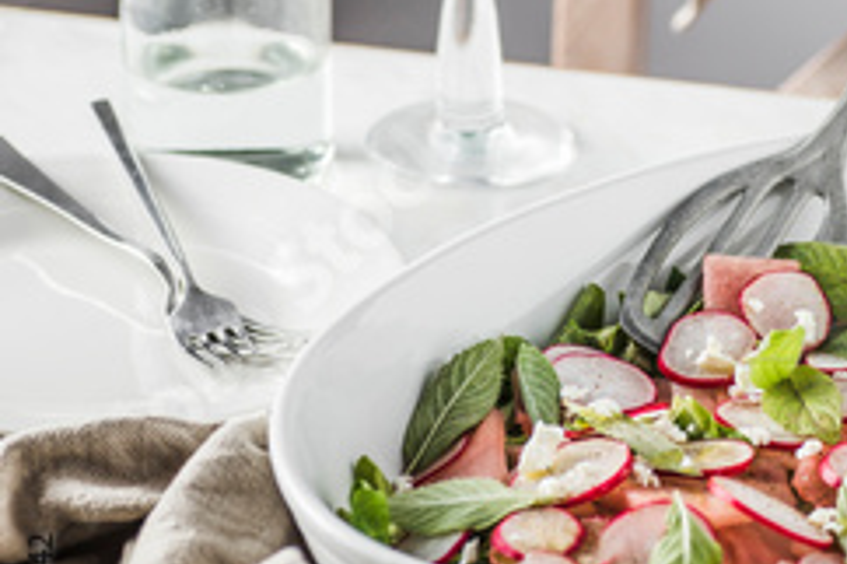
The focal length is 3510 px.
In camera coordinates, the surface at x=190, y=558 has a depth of 96.2 cm.
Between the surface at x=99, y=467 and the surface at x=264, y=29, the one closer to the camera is the surface at x=99, y=467.
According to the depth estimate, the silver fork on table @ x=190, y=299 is 111.9 cm from the camera.
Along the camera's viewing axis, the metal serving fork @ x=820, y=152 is 111.2 cm out.
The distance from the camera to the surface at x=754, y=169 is 111.0 cm.
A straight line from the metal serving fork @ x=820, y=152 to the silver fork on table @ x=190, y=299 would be 20.6 cm long.
